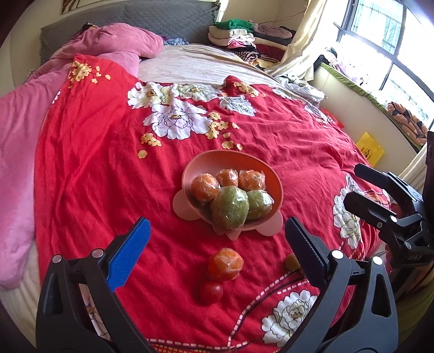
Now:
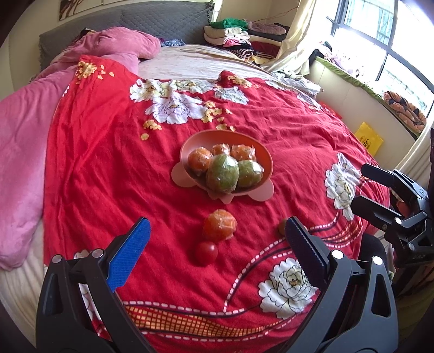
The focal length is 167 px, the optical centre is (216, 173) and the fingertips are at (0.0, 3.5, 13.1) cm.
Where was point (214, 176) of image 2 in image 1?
[222, 213]
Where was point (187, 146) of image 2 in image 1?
[190, 170]
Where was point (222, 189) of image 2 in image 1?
[229, 227]
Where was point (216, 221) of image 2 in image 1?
[223, 265]
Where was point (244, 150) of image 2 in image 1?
[253, 177]
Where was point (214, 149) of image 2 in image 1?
[221, 176]
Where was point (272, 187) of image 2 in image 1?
[281, 219]
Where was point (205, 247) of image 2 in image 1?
[210, 288]
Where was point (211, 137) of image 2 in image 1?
[217, 158]
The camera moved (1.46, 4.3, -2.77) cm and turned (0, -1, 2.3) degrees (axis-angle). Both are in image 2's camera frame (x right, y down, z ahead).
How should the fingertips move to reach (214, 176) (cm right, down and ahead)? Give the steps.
Match in image 1: (222, 213)
Lens distortion: small
Without the rotation = (222, 213) rotated by (0, 1, -2.3) degrees = (227, 213)
Shift in y = 213 - 176 = 37 px
Pixels from centre = 213 - 173 = 40 px
Depth = (focal length * move down - pixels from centre * move ahead) / shift = (167 * 4.3 - 40 * (-2.77)) / 37 = (718.1 - (-110.8)) / 37 = 828.9 / 37 = 22.4 cm
Right of the camera = (x - centre x) * depth / focal length = (214 - 216) * 22.4 / 167 = -0.3 cm
Down from the camera = (y - centre y) * depth / focal length = (176 - 173) * 22.4 / 167 = 0.4 cm
From the fingertips = (right, down, depth) - fingertips = (-0.3, 0.4, 22.4) - (0.0, 3.5, 13.1) = (-0.3, -3.1, 9.3) cm
If I closed now, would that point be between the fingertips? no
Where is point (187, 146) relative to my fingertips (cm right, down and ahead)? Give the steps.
Match in image 1: (190, 170)
Lens distortion: small
Without the rotation = (190, 170) rotated by (0, 1, -2.3) degrees = (193, 171)
Shift in y = 171 - 146 = 25 px
Pixels from centre = 171 - 173 = -2 px
Depth = (focal length * move down - pixels from centre * move ahead) / shift = (167 * 4.3 - (-2) * (-2.77)) / 25 = (718.1 - 5.54) / 25 = 712.56 / 25 = 28.5 cm
Right of the camera: about -5.1 cm
Down from the camera: about -4.7 cm
From the fingertips = (right, down, depth) - fingertips = (-5.1, -4.7, 28.5) - (0.0, 3.5, 13.1) = (-5.1, -8.2, 15.4) cm
If I closed now, would that point be between the fingertips? no
